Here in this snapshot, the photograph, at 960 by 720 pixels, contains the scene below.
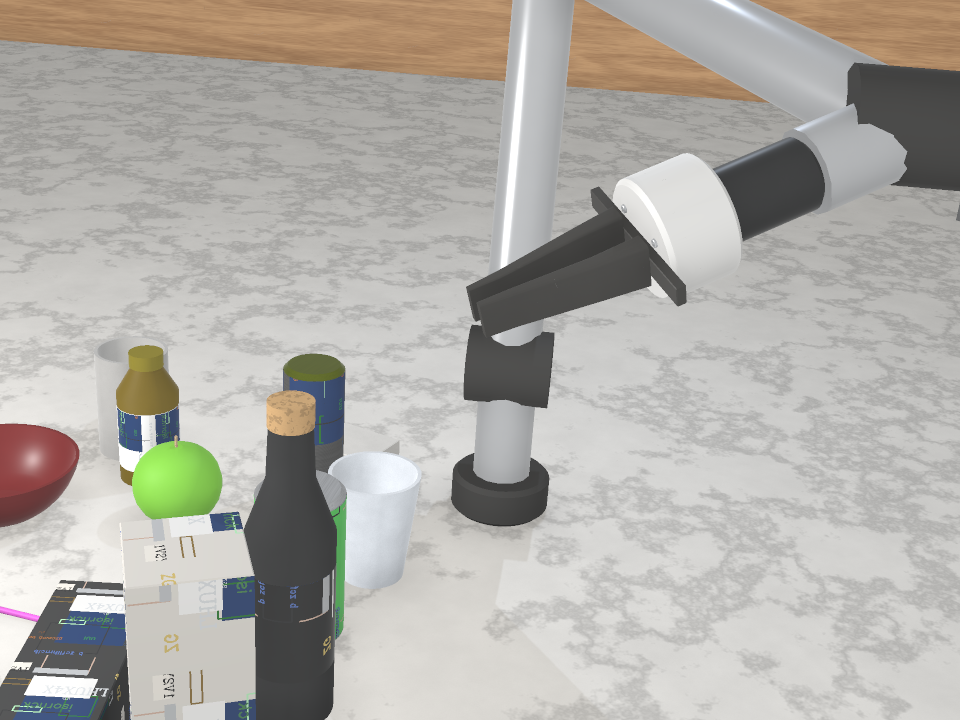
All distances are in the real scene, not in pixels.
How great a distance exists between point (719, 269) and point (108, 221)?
136.0cm

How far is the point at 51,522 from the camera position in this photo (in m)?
1.053

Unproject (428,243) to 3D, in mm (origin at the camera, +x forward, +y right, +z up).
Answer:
(1835, -76, 173)

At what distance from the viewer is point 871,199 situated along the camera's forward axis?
2241 millimetres

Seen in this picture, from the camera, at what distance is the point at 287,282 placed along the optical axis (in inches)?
64.57

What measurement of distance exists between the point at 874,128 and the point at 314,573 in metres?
0.429

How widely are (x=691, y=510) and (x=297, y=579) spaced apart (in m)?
0.475

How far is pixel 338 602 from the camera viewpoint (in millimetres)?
909

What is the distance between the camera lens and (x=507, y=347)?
1048mm

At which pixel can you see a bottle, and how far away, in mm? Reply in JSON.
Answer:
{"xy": [293, 570], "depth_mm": 780}

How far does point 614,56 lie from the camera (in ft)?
9.998

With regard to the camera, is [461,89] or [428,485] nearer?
[428,485]

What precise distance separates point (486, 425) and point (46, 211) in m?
1.058

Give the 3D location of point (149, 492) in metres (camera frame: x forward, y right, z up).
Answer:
(1.025, -0.274, -0.110)

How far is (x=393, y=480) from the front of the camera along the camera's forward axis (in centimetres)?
101.4

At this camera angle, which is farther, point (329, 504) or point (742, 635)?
point (742, 635)

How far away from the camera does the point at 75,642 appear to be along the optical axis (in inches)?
31.48

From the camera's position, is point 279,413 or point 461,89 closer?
point 279,413
